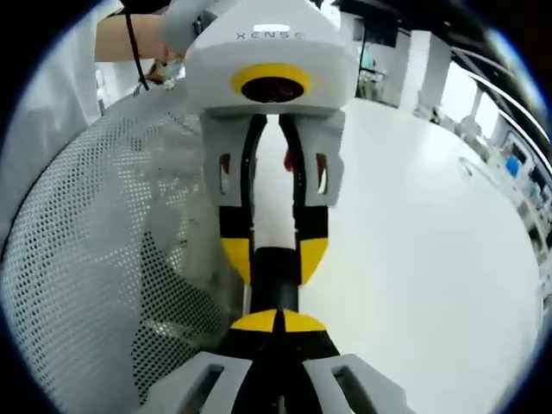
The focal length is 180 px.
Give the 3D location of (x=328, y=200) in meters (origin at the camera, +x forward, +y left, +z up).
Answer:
(0.111, -0.032, 0.013)

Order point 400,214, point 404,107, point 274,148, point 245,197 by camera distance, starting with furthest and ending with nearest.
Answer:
point 404,107, point 274,148, point 400,214, point 245,197

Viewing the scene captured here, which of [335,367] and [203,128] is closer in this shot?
[335,367]

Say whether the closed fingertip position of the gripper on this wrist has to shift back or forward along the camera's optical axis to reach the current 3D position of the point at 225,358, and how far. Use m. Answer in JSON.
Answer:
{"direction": "back", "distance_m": 0.075}

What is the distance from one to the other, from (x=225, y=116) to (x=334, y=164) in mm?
70

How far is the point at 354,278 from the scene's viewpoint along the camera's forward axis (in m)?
0.153

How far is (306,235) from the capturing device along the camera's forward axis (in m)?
0.118

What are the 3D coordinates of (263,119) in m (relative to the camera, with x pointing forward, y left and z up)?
(0.102, 0.008, 0.064)

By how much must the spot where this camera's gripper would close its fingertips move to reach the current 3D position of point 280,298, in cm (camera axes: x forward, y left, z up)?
(-0.3, 0.8, -0.1)

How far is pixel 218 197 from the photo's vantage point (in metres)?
0.110

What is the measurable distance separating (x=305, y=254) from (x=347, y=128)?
359 mm

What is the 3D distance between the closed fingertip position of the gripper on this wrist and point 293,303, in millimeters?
6

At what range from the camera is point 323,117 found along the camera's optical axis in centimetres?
9.1

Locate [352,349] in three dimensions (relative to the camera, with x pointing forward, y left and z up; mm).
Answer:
(114, -62, -105)

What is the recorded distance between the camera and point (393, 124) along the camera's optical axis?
0.423 meters

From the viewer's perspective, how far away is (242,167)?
0.344ft

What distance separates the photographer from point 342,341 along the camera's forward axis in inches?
4.70

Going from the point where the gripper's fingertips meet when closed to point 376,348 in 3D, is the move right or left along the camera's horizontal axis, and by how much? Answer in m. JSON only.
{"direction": "right", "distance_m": 0.074}

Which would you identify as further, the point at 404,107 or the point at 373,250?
the point at 404,107

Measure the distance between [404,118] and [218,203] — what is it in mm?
779

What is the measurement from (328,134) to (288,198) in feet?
0.394

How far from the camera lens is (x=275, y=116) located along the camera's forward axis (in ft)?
1.238

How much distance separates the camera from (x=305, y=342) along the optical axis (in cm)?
6.5

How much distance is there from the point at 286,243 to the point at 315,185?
0.082m

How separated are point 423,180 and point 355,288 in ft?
0.865

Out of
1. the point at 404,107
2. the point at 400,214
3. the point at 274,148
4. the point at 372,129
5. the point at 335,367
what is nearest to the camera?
the point at 335,367
